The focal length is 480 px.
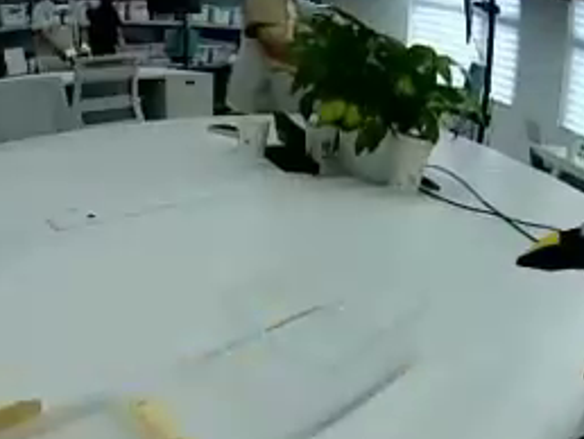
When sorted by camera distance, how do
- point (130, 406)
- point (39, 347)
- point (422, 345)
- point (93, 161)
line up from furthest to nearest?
point (93, 161), point (422, 345), point (39, 347), point (130, 406)

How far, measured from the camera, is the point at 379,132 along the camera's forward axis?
0.894 meters

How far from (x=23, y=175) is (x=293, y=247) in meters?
0.510

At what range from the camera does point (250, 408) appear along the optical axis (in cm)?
32.0

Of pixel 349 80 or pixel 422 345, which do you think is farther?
pixel 349 80

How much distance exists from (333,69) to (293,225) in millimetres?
390

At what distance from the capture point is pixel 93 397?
297mm

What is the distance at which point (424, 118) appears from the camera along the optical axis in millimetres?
908

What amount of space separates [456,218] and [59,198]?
67.9 cm

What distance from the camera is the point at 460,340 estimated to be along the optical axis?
46.5cm

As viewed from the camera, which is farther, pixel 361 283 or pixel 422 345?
pixel 361 283

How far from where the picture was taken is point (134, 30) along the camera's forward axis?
509.8 centimetres

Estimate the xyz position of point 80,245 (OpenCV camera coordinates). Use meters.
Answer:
(-0.242, 0.025, 0.516)

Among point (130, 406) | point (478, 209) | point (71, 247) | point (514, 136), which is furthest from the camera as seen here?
point (514, 136)

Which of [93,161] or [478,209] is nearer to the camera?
[93,161]

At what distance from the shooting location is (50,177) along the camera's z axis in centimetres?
75.2

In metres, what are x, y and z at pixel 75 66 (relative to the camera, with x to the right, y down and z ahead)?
(-1.424, -1.166, 3.081)

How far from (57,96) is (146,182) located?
597mm

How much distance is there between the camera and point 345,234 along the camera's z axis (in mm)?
666

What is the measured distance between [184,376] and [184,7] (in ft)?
14.887

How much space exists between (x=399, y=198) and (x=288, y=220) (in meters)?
0.303

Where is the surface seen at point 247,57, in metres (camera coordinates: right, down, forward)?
(-0.132, -0.640, 1.824)

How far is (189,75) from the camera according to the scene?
11.320ft
